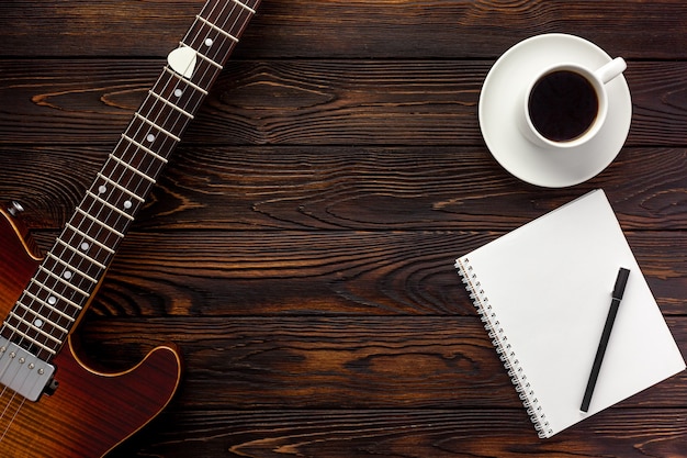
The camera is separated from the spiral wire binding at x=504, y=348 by 35.7 inches.
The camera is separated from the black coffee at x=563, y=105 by 33.4 inches.
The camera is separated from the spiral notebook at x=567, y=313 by 35.6 inches.
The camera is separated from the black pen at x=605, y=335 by 35.3 inches.
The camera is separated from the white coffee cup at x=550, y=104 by 33.5 inches.
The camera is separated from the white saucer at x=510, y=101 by 34.5 inches.
